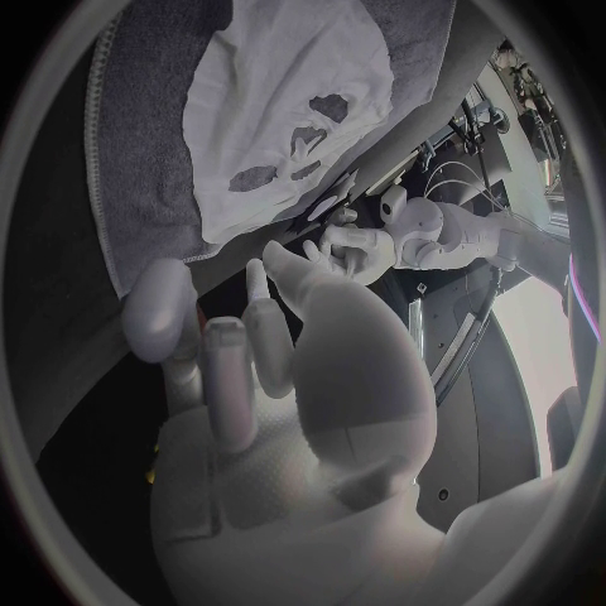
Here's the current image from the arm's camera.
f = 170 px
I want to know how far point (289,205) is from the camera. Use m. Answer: 0.239 m, roughly.
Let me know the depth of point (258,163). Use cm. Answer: I'd say 11.9 cm.
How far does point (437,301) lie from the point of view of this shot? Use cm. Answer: 187.4 cm from the camera.
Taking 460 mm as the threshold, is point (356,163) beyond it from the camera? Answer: nope
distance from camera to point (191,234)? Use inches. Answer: Approximately 5.2 in.
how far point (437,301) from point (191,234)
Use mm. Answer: I get 2661 mm.
